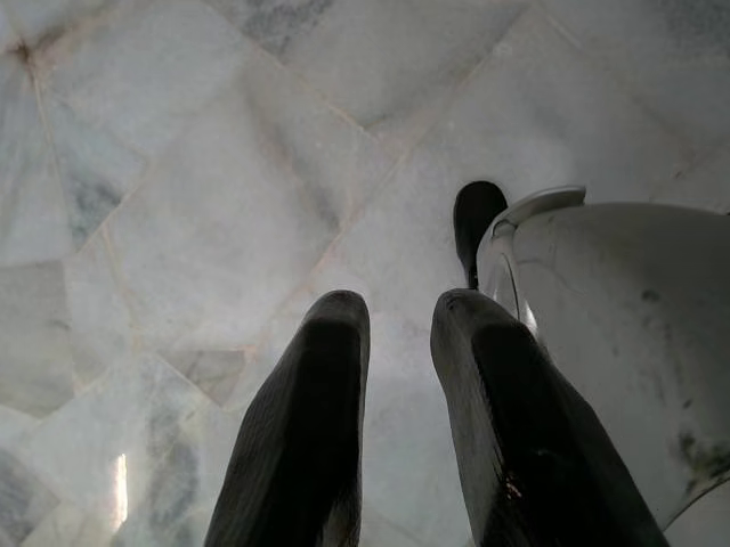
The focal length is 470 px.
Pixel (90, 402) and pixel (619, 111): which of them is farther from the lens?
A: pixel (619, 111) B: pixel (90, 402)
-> B: pixel (90, 402)
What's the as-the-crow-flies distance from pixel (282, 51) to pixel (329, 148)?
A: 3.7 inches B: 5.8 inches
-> B: 5.8 inches
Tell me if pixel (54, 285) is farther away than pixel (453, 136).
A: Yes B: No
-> A: Yes
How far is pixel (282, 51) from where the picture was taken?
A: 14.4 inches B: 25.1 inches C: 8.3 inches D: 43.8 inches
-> B: 25.1 inches
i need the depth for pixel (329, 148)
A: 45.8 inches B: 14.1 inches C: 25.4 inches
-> C: 25.4 inches
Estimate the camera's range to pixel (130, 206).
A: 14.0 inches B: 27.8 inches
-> B: 27.8 inches
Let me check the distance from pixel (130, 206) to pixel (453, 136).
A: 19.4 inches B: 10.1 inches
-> A: 19.4 inches
